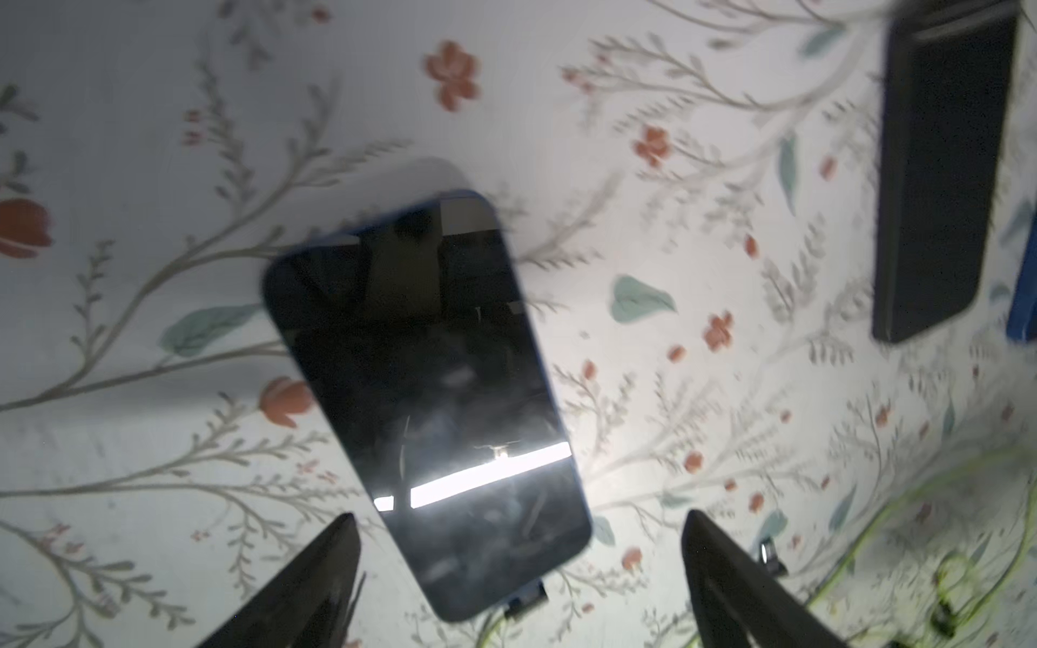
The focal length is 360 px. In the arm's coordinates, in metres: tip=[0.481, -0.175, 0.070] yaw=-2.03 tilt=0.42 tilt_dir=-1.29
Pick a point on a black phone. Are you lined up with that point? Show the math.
Black phone: at (397, 311)
Going straight down, the gripper lands at: (479, 440)
Error right in the image ≈ -0.028 m
Error up in the image ≈ 0.049 m
Image right, in the arm's axes = (cos(yaw), sin(yaw)) = (cos(-2.03), sin(-2.03)) = (-0.443, -0.896)
Image up, in the arm's axes = (-sin(yaw), cos(yaw)) = (0.896, -0.443)
Move = error right · image right + error up · image up = -0.028 · (-0.443, -0.896) + 0.049 · (0.896, -0.443) = (0.056, 0.003) m
Goal = tip + move = (0.481, -0.175) + (0.056, 0.003) = (0.537, -0.172) m
Length of the move = √(0.056² + 0.003²) = 0.056 m
Lined up (within 0.02 m)? 0.056 ≥ 0.02, so no
